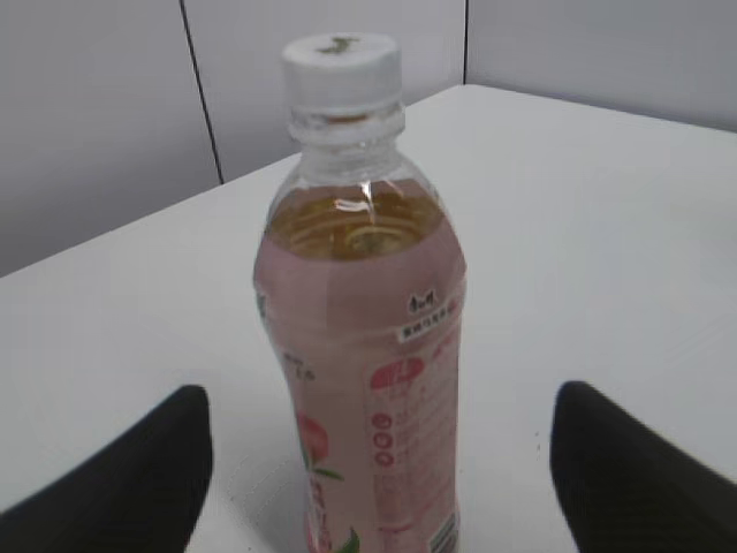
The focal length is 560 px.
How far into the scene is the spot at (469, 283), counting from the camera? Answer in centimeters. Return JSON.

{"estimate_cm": 38.4}

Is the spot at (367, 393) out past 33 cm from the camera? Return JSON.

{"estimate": false}

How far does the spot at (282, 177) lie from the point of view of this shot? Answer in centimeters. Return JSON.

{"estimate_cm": 53.4}

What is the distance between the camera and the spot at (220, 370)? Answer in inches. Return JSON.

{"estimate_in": 13.0}

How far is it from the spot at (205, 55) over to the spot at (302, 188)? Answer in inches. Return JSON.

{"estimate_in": 18.7}

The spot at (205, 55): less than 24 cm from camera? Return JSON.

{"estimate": false}

